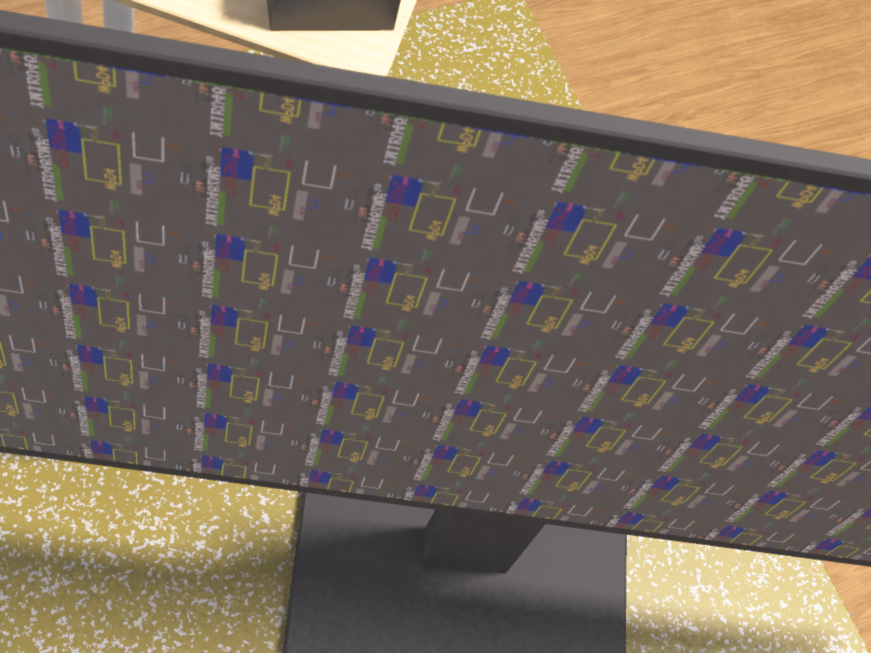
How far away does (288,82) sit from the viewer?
40.8 centimetres

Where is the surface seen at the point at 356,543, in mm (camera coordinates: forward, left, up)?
(861, 51, -140)

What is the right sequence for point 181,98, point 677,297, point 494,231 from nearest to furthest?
1. point 181,98
2. point 494,231
3. point 677,297

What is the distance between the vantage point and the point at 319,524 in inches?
33.96

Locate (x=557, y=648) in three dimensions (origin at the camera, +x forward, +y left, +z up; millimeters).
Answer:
(854, -78, -206)

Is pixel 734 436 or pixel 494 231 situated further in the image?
pixel 734 436

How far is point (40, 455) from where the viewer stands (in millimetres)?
712

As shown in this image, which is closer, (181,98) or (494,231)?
(181,98)

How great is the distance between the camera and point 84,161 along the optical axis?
455 mm

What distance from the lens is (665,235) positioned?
0.469 m

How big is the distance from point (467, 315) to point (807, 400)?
16.1cm

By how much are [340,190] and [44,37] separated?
11.1 centimetres

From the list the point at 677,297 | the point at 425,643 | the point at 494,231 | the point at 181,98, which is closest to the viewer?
the point at 181,98

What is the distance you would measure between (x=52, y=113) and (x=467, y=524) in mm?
428

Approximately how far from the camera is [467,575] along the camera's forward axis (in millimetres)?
865

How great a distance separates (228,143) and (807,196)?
0.630 ft

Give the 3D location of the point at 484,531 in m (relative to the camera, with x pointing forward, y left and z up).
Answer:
(0.798, -0.030, -0.123)

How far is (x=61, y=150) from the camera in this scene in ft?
1.474

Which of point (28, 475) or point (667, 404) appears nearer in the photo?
point (667, 404)

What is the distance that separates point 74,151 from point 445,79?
2.074ft

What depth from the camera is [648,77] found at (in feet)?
6.974

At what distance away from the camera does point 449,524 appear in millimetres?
792

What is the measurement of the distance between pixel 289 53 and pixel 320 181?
0.318m
